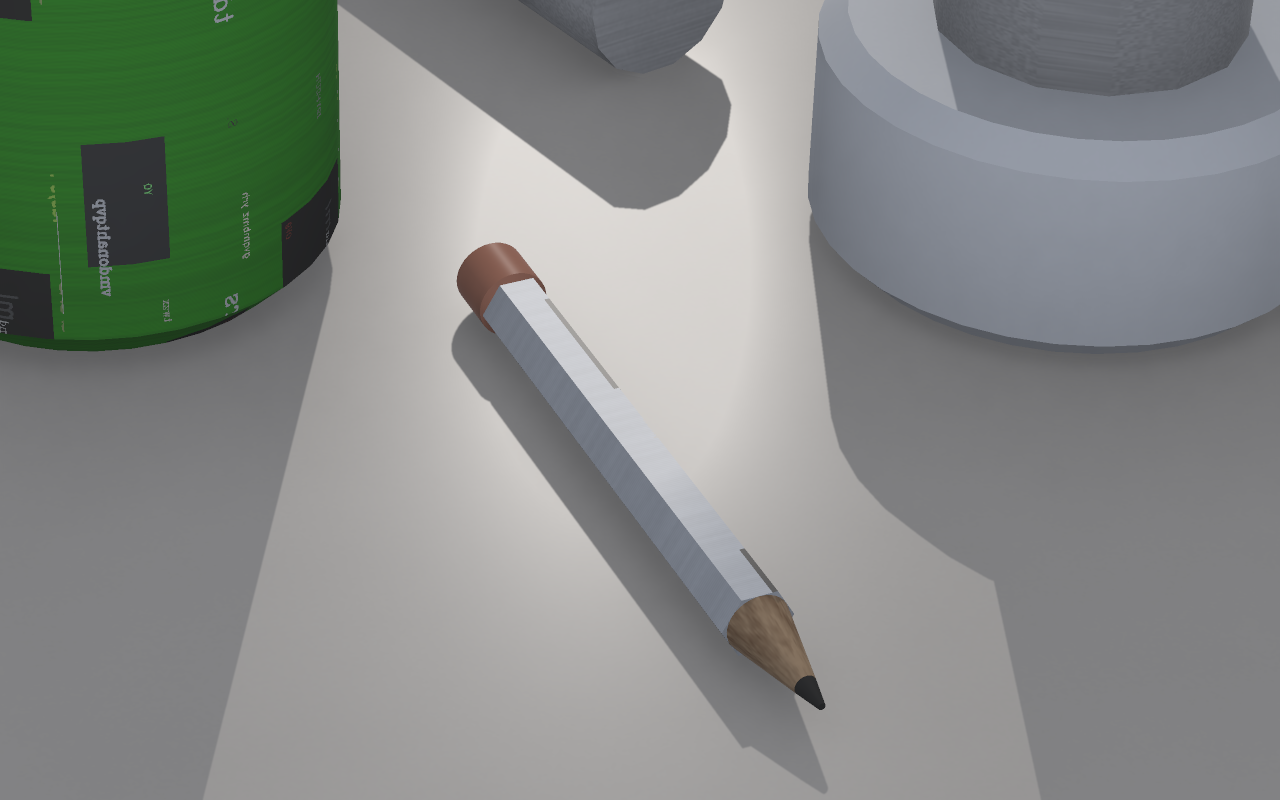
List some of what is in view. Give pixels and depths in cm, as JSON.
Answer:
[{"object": "pencil", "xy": [637, 466], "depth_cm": 49.4}]

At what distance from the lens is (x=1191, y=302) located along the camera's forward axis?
528 millimetres

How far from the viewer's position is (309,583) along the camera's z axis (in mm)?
486

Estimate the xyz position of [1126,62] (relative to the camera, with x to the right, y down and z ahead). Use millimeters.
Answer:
(67, -46, 522)

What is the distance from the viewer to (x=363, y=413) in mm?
517

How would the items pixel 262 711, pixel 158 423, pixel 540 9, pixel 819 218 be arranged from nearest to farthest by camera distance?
pixel 262 711 → pixel 158 423 → pixel 819 218 → pixel 540 9

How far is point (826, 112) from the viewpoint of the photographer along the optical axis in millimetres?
541

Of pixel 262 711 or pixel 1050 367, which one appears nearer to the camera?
pixel 262 711

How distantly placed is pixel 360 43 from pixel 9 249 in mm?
104

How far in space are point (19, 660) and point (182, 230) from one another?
71 mm

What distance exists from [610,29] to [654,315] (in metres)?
0.07

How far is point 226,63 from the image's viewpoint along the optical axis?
0.50m

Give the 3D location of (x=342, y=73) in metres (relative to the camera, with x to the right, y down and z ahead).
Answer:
(-0.046, -0.051, 0.592)

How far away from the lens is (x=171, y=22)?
1.623 ft

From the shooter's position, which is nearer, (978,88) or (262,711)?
(262,711)

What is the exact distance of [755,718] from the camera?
18.40 inches

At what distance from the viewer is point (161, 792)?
0.45m

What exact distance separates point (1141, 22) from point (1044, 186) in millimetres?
27
